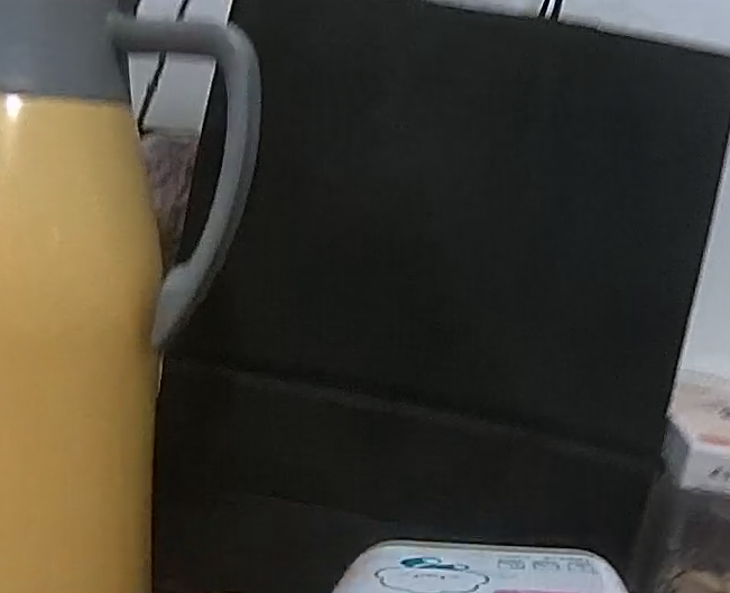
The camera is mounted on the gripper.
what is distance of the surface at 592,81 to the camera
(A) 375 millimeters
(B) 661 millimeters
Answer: (A) 375 millimeters
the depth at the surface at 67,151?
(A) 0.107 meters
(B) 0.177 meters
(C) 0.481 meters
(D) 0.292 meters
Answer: (D) 0.292 meters
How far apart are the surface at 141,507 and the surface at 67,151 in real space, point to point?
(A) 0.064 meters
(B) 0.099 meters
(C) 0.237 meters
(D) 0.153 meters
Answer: (D) 0.153 meters
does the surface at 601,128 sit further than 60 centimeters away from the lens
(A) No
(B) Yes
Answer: (A) No
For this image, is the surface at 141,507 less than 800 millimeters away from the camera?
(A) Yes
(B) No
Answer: (A) Yes
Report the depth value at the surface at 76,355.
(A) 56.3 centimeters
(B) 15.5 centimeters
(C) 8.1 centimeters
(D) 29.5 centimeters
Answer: (D) 29.5 centimeters
